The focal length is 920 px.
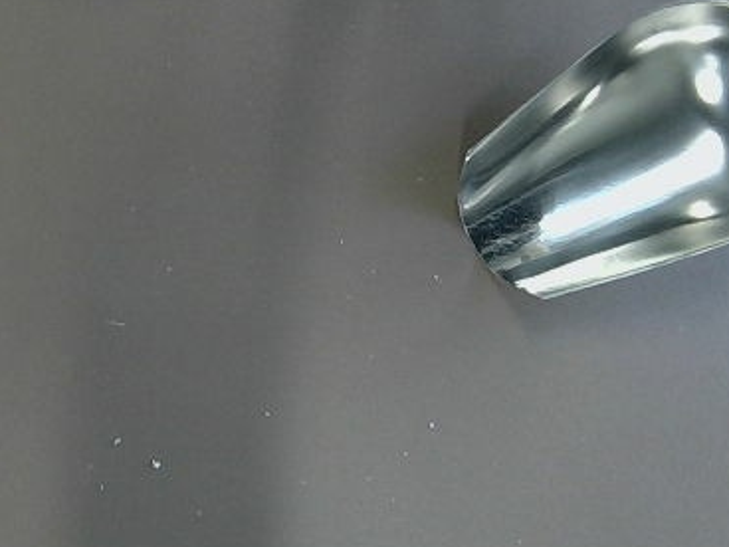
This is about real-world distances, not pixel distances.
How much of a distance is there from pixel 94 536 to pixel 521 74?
271 mm

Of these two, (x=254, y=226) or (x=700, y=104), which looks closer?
(x=700, y=104)

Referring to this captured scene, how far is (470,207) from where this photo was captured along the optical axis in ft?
1.286

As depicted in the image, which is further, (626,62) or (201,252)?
(201,252)

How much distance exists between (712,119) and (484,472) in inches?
6.89

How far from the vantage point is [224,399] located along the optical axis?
0.397m

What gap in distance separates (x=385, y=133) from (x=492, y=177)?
5.1 centimetres

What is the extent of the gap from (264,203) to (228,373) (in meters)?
0.075

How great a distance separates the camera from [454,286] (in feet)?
1.303

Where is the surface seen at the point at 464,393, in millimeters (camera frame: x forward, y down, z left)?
(396, 51, -43)

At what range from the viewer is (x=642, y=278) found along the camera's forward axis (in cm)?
39.6

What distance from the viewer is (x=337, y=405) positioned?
0.397 meters

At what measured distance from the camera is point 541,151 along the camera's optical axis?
380mm

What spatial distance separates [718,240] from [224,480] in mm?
227

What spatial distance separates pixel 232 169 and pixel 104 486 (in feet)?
0.478

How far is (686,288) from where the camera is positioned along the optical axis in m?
0.396

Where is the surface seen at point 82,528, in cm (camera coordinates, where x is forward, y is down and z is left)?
(39.6, 10.8, 11.9)

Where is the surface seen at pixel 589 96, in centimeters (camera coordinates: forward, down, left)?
(37.3, -7.3, -9.3)

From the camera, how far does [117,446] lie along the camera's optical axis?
397 mm

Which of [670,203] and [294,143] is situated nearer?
[670,203]

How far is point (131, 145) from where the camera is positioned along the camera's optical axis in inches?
15.71
